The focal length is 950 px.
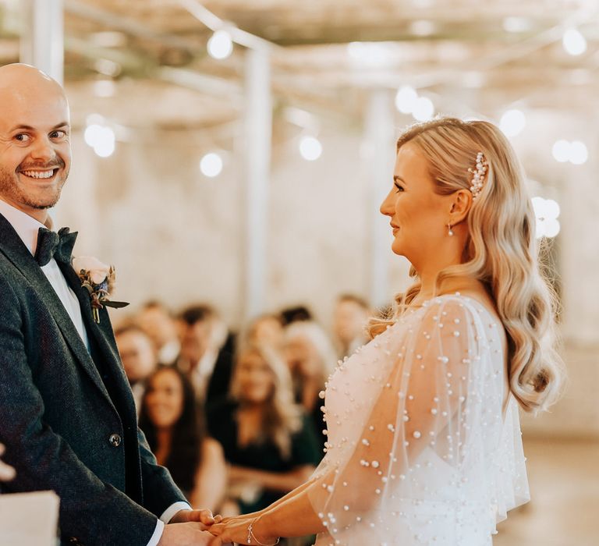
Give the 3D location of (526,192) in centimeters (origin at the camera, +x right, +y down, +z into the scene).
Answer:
(55, -20, 231)

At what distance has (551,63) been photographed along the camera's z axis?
8.96m

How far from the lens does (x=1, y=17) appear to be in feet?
15.8

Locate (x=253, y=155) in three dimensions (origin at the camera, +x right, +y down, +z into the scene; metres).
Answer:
(-0.33, -0.86, 6.99)

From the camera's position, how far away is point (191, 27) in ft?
23.8

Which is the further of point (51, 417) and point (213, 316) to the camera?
point (213, 316)

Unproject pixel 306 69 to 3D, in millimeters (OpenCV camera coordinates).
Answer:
(62, -1910, 8922)

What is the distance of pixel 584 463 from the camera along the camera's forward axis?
30.6 feet

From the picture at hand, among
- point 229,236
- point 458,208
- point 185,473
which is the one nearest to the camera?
point 458,208

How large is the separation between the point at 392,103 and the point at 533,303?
730 cm

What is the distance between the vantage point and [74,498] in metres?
2.28

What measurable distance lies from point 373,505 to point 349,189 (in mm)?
8683

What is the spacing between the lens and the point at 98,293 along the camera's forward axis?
254 centimetres

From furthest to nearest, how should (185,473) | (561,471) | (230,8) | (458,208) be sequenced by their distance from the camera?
(561,471) → (230,8) → (185,473) → (458,208)

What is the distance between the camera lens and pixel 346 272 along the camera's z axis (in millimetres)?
10805

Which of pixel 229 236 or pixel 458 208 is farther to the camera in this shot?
pixel 229 236

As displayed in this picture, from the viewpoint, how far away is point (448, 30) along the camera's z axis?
7.45 metres

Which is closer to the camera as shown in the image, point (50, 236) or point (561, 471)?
point (50, 236)

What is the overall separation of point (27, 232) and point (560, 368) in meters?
1.43

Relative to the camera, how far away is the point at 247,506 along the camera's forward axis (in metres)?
4.75

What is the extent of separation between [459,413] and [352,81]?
24.0 feet

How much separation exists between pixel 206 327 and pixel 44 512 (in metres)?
5.56

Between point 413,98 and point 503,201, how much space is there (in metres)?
6.54
